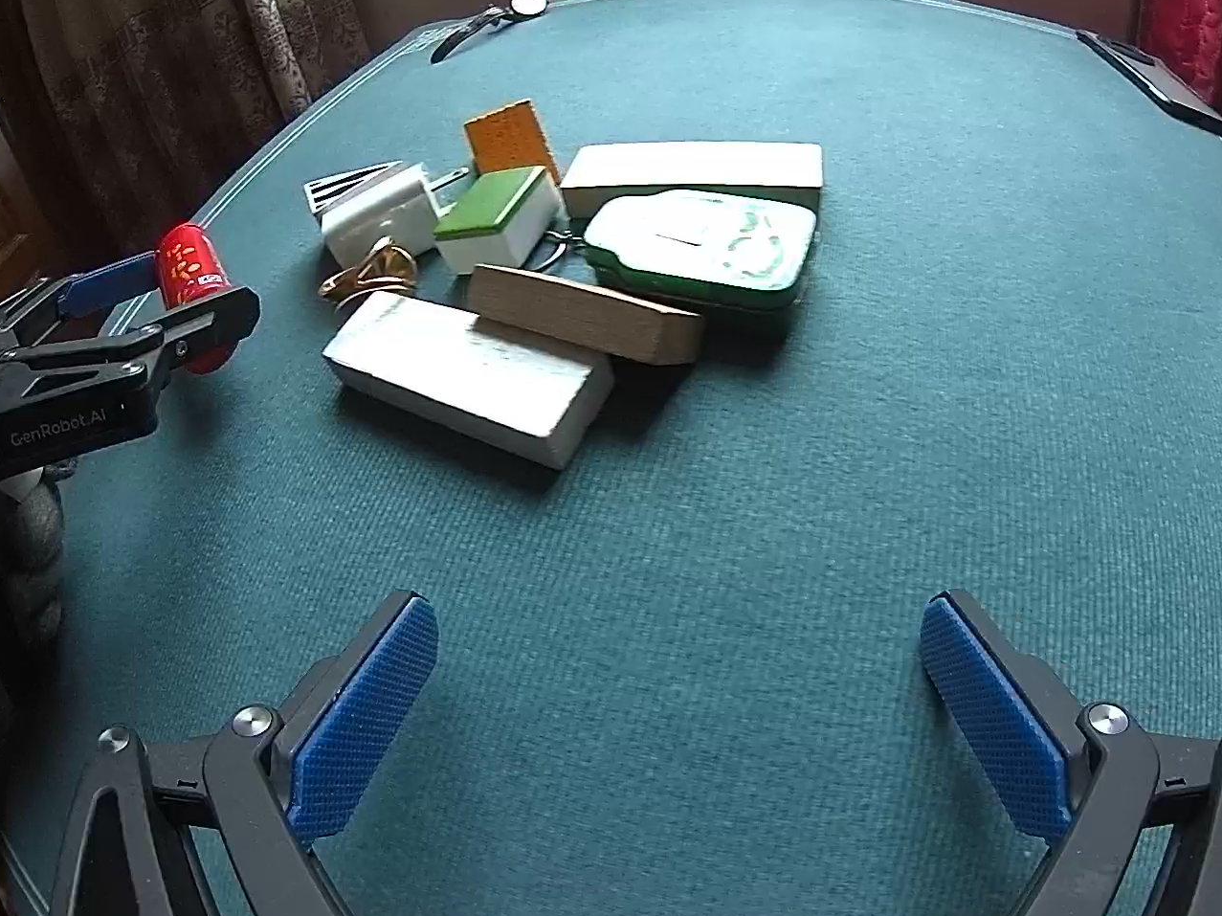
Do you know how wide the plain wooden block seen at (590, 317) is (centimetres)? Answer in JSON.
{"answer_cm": 1.5}
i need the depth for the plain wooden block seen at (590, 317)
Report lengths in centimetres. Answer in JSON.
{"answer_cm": 14.2}
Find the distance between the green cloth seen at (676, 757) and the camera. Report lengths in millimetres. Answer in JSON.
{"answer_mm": 104}
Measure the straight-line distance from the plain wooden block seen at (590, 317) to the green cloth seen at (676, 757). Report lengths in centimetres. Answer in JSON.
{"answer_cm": 10.2}
